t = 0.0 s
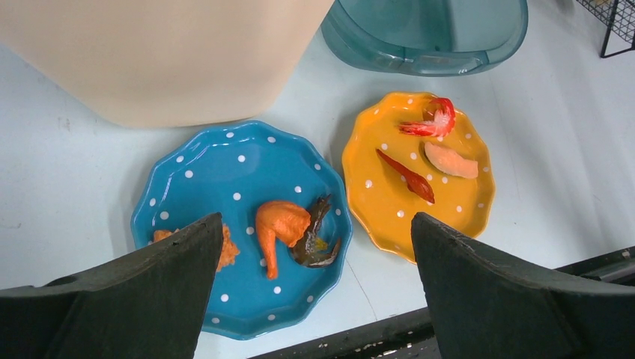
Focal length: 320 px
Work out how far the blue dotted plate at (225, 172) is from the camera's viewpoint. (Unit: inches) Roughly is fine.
~12 inches

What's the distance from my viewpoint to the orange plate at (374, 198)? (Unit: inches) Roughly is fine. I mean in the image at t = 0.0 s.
~14 inches

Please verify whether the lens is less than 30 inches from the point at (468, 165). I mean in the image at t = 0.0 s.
yes

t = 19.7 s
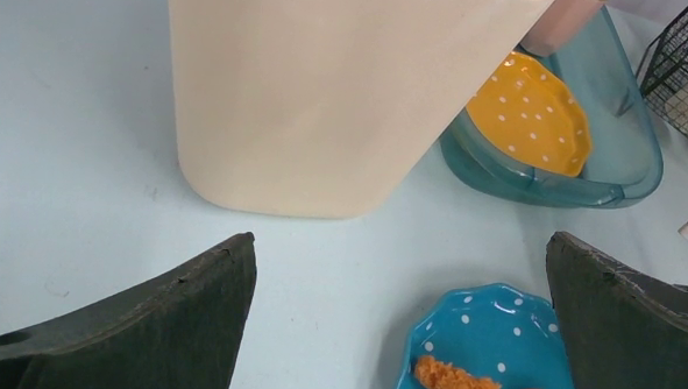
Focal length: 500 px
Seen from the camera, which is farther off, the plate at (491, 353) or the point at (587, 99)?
the point at (587, 99)

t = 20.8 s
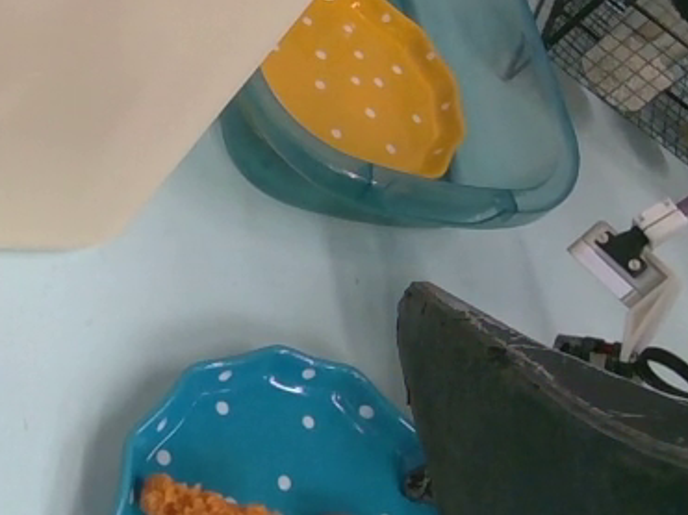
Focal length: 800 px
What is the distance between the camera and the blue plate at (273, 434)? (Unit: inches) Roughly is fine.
~17 inches

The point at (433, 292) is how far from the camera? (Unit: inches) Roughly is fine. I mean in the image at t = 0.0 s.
~5 inches

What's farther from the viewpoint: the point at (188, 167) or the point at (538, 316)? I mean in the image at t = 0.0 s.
the point at (188, 167)

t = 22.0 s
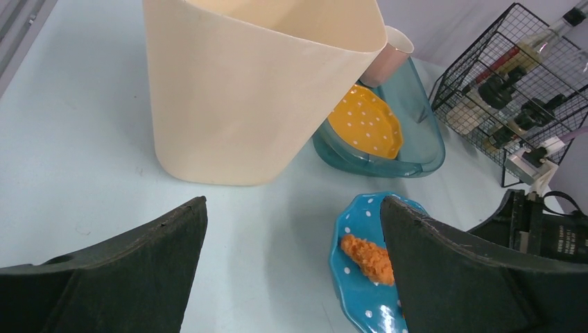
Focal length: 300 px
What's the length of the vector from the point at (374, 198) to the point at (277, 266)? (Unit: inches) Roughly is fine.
~6 inches

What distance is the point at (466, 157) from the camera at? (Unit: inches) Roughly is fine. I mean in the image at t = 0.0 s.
~16 inches

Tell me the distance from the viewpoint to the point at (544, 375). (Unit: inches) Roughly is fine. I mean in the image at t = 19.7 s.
~16 inches

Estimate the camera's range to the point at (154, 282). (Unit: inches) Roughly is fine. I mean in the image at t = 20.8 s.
~17 inches

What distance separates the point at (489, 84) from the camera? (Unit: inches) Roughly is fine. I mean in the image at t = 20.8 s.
~25 inches

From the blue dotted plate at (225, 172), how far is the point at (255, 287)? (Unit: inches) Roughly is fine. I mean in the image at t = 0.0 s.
~5 inches

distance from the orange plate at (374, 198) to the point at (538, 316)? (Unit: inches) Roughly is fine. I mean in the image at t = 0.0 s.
~12 inches

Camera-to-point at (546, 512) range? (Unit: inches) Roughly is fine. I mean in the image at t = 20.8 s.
~4 inches

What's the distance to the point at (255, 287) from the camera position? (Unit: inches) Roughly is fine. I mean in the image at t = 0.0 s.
~12 inches

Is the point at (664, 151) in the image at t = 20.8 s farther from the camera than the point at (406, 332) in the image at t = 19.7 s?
yes

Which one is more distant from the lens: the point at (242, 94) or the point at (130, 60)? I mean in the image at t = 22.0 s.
the point at (130, 60)

